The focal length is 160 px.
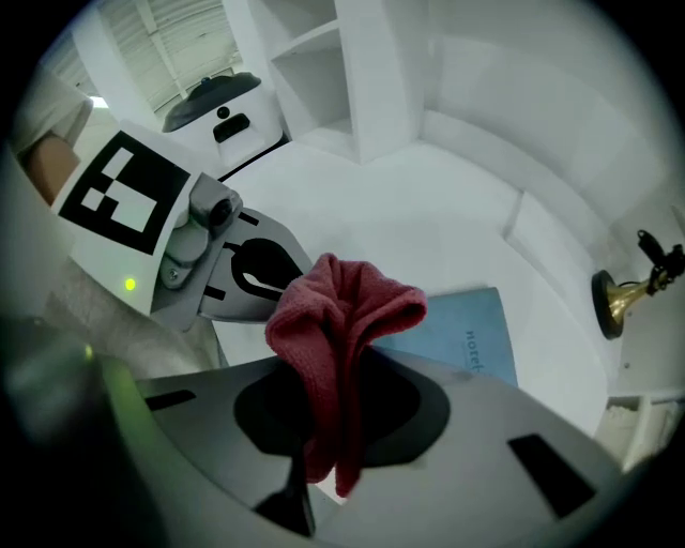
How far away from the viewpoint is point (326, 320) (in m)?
0.09

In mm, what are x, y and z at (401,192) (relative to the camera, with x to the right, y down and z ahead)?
(90, -130, 242)

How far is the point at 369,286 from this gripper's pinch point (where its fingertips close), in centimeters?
4.9

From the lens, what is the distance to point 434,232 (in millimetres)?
198

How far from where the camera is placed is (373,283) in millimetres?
109

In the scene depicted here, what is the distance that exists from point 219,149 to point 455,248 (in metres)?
0.95

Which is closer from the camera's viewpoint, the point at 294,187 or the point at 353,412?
the point at 353,412

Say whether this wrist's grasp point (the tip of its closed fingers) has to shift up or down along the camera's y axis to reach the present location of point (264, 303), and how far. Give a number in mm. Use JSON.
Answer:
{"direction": "up", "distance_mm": 28}

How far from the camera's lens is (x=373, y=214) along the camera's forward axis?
0.23 m

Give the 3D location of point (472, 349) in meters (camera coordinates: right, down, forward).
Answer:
(0.123, 0.076, 0.125)

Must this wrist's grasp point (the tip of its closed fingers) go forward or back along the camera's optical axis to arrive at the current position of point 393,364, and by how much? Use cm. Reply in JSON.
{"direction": "back", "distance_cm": 3.1}

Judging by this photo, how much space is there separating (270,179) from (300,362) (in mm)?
387

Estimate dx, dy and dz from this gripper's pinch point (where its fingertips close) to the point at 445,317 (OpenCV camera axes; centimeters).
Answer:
(10.6, -0.7, 3.8)

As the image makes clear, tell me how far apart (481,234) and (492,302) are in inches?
4.01

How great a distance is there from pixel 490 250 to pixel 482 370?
5.96 inches

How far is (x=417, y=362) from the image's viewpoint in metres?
0.07

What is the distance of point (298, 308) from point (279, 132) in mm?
980

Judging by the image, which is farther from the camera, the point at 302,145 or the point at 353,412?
the point at 302,145

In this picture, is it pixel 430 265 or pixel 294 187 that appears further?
pixel 294 187

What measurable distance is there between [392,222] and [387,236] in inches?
1.01

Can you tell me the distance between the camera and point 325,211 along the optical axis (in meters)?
0.24

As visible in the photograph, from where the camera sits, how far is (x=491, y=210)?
205mm

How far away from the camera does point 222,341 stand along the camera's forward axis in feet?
0.54

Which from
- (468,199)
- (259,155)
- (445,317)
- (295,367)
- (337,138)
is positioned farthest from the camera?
(259,155)

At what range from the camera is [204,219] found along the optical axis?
0.267 ft

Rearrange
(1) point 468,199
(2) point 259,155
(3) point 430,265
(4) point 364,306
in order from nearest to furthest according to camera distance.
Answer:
(4) point 364,306 < (3) point 430,265 < (1) point 468,199 < (2) point 259,155

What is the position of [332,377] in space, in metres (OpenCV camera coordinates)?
(-0.008, 0.060, 0.082)
